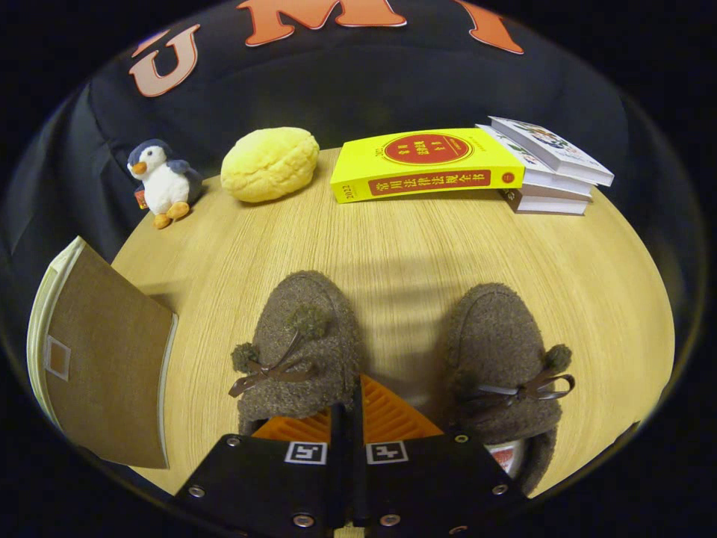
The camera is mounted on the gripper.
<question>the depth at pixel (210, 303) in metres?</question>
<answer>0.257</answer>
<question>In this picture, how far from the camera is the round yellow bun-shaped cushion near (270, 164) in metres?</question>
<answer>0.306</answer>
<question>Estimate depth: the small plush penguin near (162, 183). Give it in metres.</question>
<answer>0.353</answer>
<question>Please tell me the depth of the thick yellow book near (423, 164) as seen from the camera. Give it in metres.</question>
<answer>0.283</answer>
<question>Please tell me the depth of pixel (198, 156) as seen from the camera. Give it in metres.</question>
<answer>0.560</answer>
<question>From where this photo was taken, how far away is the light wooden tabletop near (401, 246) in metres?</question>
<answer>0.264</answer>
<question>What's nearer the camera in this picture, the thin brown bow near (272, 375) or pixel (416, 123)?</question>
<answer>thin brown bow near (272, 375)</answer>
